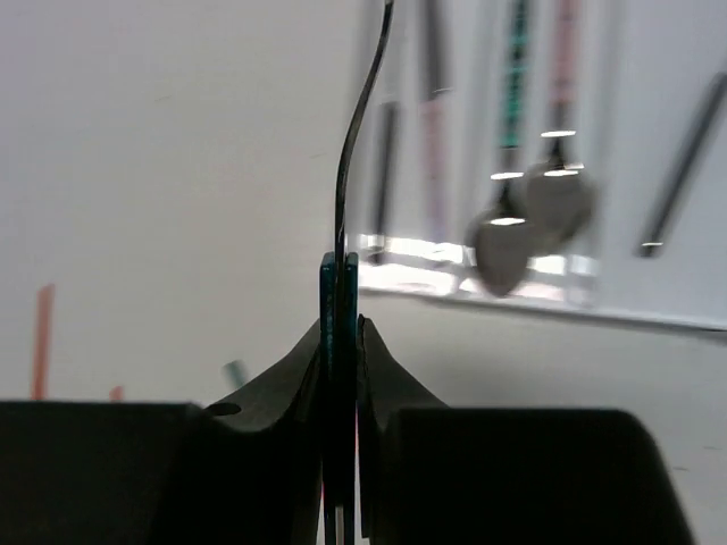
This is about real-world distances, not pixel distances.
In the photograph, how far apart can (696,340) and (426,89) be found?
0.775ft

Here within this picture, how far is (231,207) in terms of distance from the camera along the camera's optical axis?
0.348 meters

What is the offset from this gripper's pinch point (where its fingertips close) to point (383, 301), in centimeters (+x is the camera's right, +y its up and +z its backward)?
(2.0, 0.1, -16.4)

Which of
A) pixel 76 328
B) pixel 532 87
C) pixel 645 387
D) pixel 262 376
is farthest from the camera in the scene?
pixel 76 328

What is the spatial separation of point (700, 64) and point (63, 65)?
0.502 meters

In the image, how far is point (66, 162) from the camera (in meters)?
0.391

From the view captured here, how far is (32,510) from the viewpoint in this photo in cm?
3.0

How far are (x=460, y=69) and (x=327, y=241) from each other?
15.2 centimetres

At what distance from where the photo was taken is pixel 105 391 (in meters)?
0.364

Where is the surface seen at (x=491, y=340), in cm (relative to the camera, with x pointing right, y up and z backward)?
(8.4, -4.0, -29.4)

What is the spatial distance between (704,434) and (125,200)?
0.447m

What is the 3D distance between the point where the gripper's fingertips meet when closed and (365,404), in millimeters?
71

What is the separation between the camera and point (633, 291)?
272 millimetres

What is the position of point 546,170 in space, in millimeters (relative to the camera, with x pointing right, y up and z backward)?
(118, 70, -285)

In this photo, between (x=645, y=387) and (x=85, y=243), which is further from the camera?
(x=85, y=243)

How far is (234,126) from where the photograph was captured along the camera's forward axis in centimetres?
35.2

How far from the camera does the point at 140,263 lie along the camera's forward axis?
0.365 metres

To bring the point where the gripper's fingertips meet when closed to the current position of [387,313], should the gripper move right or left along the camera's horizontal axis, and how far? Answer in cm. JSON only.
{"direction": "right", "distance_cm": 2.3}

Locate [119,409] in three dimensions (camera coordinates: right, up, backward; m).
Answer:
(-0.019, -0.010, -0.034)

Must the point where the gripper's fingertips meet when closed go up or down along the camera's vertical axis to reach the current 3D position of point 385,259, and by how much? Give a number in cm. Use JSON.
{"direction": "up", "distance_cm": 3.0}

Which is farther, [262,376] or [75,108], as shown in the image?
[75,108]

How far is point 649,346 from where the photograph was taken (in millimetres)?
270

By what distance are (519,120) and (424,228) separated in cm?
9.5

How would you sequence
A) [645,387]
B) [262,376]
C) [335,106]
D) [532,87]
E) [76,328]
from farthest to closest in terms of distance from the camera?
1. [76,328]
2. [335,106]
3. [532,87]
4. [645,387]
5. [262,376]

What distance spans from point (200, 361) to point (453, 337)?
0.638 ft

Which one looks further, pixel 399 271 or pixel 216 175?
pixel 216 175

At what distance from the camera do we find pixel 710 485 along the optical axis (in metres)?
0.258
